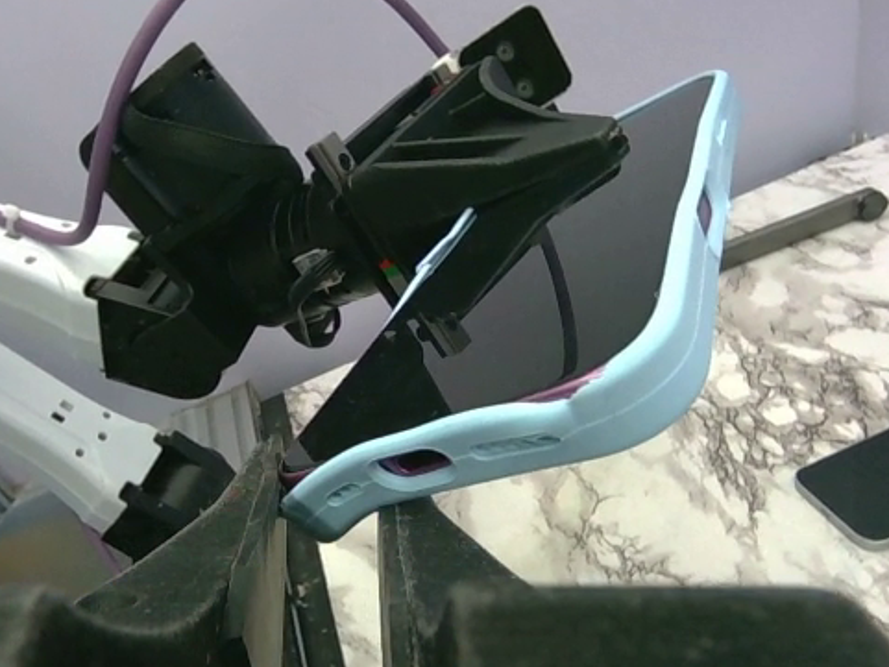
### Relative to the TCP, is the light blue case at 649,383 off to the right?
yes

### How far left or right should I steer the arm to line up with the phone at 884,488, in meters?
right by 0.328

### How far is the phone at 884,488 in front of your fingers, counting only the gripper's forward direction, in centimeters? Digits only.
14.9

